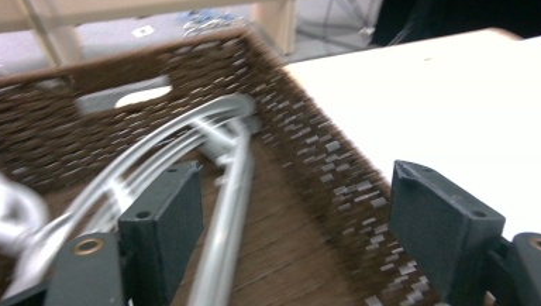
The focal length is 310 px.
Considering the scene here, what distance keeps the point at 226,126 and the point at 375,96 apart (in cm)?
24.0

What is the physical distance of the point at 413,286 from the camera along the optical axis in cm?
18.4

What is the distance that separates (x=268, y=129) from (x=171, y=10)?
1.404 meters

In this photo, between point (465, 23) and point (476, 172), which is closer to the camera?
point (476, 172)

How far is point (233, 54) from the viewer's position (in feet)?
1.022

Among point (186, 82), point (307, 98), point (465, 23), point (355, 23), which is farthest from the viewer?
point (355, 23)

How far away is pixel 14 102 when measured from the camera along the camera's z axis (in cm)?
25.5

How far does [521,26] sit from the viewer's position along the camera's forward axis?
109.1 cm

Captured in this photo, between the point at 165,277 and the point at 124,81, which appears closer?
the point at 165,277

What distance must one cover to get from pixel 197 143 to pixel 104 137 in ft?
0.307

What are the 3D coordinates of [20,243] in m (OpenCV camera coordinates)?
(-0.156, 0.056, 0.188)

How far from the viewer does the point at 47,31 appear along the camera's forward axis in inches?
52.41

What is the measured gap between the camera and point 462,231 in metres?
0.069

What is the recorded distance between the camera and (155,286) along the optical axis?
0.072m

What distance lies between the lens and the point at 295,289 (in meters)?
0.251

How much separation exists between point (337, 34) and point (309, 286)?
80.51 inches

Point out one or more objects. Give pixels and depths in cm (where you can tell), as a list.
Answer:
- wicker basket (312,167): 26.2 cm
- grey metal hangers (223,202)

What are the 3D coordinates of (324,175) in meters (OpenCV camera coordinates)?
(0.044, 0.018, 0.246)
